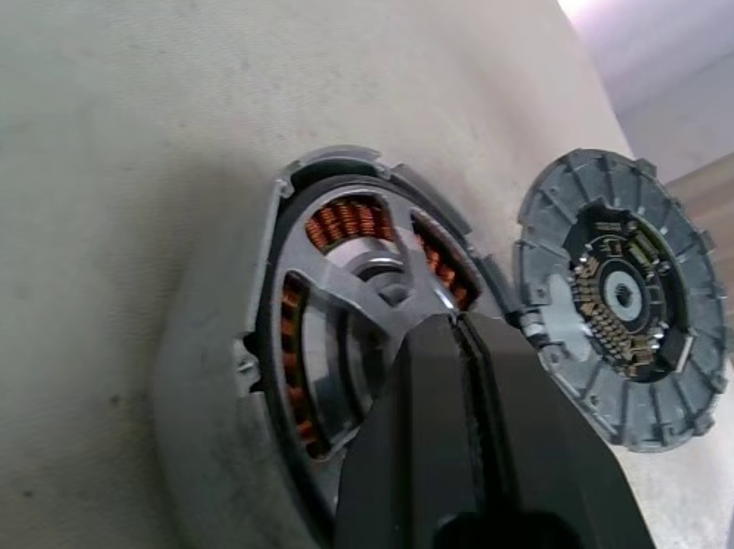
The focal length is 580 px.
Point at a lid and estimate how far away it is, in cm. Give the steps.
Position in the image: (621, 291)
Opposite edges: (533, 184), (712, 408)
Span in pixels = sqrt((712 - 533)^2 + (408 - 184)^2) = 287 px
Physical span ≈ 8.6 cm
Distance from the camera = focal length * physical span / span in pixels = 580 * 8.6 / 287 = 17.4 cm
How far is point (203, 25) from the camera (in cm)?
15.4
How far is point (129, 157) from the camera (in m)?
0.12
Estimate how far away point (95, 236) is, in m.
0.11
